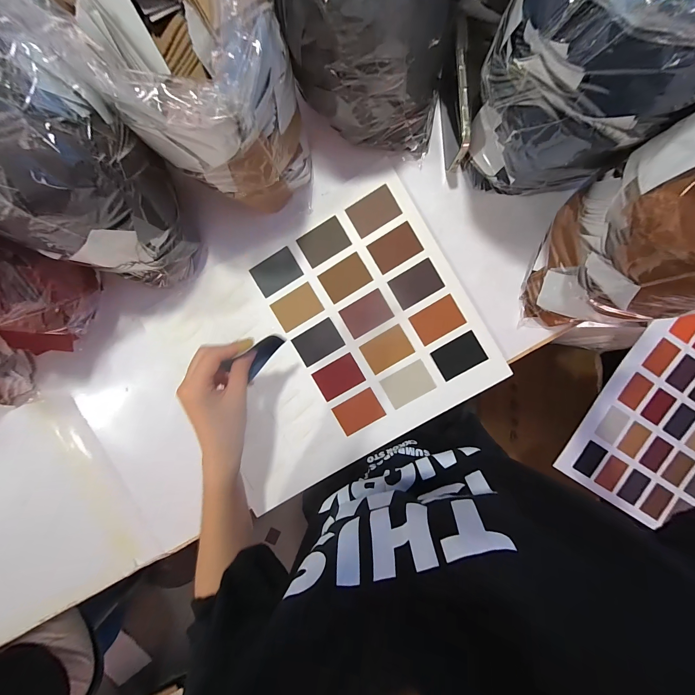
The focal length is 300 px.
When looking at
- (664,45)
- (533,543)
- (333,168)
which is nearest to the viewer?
(664,45)

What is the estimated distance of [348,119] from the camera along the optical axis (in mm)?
372

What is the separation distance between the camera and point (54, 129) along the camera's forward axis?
22.6 centimetres

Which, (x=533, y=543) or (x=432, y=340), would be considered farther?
(x=432, y=340)

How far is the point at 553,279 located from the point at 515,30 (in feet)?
0.80

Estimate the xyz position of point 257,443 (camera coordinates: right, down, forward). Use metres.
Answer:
(-0.138, 0.147, 0.452)

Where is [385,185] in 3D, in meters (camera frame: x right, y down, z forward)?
(0.053, -0.228, 0.416)

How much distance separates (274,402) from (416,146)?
41.5 centimetres

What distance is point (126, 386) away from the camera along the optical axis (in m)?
0.46

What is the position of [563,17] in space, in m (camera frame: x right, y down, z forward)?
(0.148, -0.227, 0.203)

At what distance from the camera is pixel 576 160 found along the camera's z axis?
0.30 m

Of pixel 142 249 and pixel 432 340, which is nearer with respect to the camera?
pixel 142 249

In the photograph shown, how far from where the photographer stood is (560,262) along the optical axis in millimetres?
355

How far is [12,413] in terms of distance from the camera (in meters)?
0.49

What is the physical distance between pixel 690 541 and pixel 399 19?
496 mm

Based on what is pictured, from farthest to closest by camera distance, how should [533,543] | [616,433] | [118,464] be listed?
[616,433] → [118,464] → [533,543]

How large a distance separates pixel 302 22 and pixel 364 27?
2.64 inches

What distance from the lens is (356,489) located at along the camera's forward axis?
1.301ft

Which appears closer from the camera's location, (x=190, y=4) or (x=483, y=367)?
(x=190, y=4)

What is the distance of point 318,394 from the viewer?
0.44 m

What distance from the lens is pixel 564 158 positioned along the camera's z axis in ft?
0.99

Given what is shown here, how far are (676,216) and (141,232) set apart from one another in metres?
0.49

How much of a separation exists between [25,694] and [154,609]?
67.4cm
